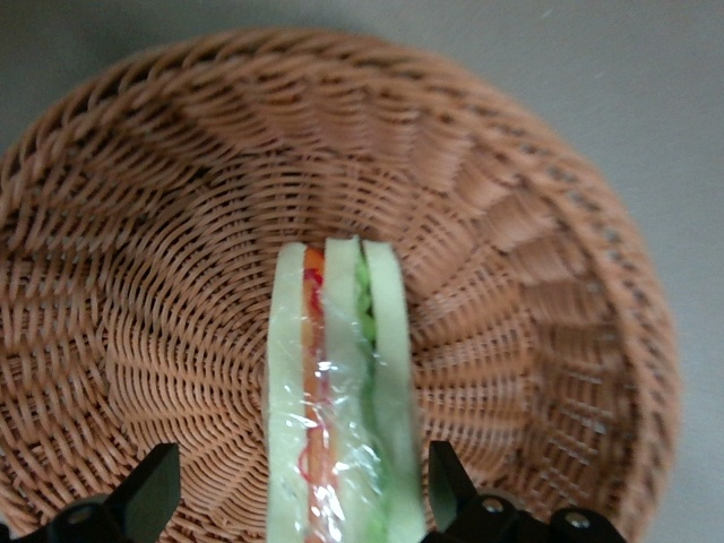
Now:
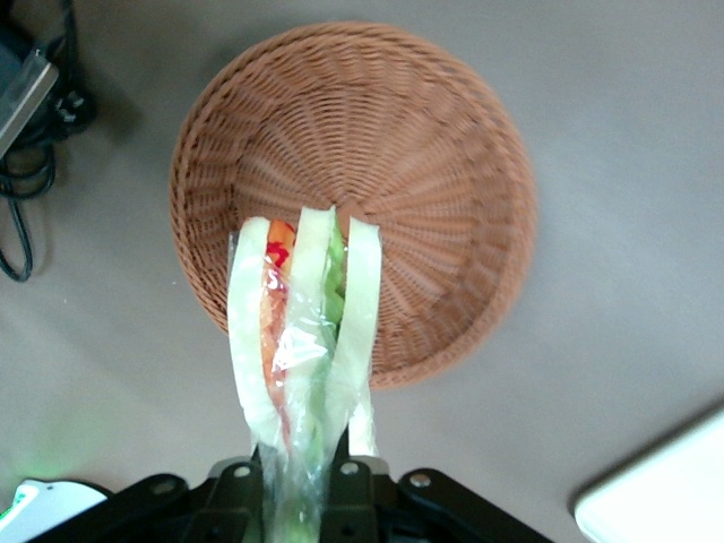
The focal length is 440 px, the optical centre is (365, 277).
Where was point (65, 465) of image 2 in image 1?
out of view
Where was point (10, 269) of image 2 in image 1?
out of view
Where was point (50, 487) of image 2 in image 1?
out of view
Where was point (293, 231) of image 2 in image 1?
moved
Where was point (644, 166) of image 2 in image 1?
out of view
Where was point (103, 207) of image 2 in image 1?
out of view
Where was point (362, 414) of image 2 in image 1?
moved
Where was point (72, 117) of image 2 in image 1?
out of view
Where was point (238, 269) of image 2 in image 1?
moved
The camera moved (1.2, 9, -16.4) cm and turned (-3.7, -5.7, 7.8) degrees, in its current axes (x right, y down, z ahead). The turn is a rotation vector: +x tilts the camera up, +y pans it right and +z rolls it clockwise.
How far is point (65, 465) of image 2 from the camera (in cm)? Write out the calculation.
Same point in image 1: out of view, so can't triangulate
Depth: about 55.3 cm
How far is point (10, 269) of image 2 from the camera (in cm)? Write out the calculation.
Same point in image 1: out of view, so can't triangulate
Depth: about 46.1 cm
